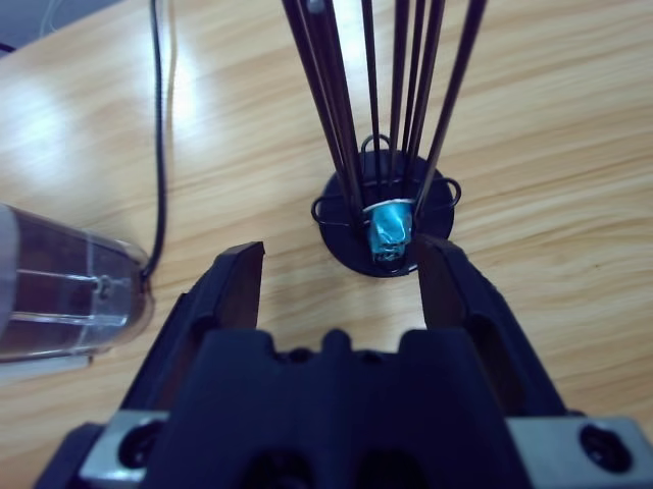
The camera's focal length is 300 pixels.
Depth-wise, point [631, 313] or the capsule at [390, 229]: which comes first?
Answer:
The capsule at [390, 229].
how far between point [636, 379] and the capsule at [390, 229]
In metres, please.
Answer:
~0.208 metres.
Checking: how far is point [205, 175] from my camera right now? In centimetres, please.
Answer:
~29.0 centimetres.
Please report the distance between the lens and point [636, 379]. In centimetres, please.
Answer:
~20.6 centimetres.
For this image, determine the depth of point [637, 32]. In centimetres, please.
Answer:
~25.5 centimetres.
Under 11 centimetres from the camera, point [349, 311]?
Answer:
No.
